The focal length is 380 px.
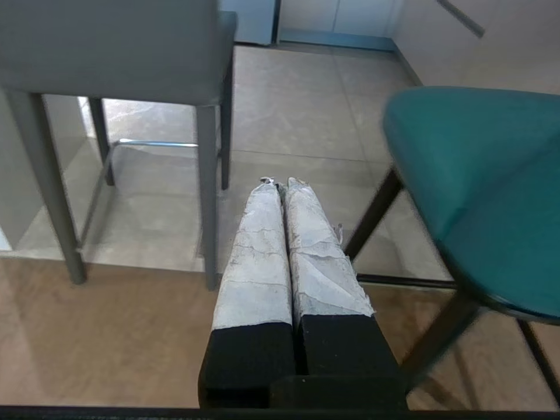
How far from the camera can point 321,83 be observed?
6.748ft

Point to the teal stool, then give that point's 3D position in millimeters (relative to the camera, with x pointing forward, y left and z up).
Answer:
[508, 192], at (347, -198, 15)

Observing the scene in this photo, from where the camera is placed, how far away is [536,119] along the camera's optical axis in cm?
56.7

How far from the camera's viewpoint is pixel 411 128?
546 mm

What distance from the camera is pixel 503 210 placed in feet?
1.171

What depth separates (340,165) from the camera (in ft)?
4.998

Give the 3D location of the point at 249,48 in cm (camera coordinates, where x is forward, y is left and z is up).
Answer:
(229.8, 18.9, 97.8)

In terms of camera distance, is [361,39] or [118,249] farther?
[361,39]

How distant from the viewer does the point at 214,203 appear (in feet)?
2.700

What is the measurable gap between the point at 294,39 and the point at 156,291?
6.473 ft

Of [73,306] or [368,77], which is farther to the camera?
[368,77]

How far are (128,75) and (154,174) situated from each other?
0.754 meters

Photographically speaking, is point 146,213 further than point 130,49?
Yes

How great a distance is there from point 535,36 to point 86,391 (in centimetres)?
157.0

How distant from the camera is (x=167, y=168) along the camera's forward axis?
1.367 metres

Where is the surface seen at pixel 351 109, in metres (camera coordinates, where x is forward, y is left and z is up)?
(1.875, -0.341, 0.484)

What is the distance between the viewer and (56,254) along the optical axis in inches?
40.21

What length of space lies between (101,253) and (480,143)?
3.168 feet

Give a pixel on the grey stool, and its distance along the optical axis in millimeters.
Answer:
(105, 46), 579 millimeters
